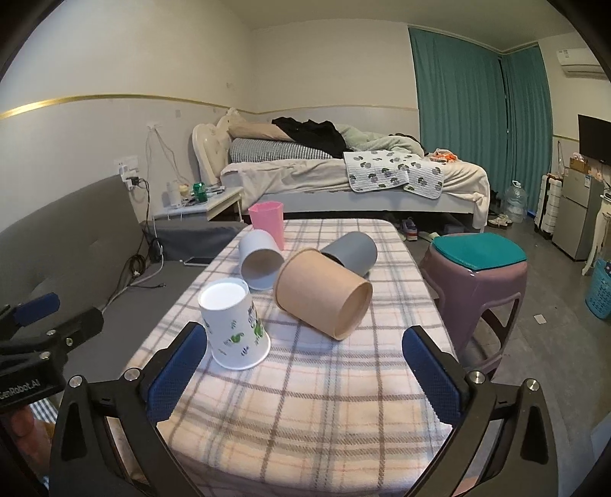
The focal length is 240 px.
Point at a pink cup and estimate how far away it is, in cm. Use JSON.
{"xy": [267, 222], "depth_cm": 43.4}
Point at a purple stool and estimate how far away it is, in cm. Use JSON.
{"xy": [477, 275], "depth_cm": 42.0}
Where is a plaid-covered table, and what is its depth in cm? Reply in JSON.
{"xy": [306, 390], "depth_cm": 20.1}
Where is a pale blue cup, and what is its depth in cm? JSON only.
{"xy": [262, 264], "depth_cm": 36.2}
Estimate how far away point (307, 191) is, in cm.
148.7
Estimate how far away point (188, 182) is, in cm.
142.2
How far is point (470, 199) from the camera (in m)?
1.310
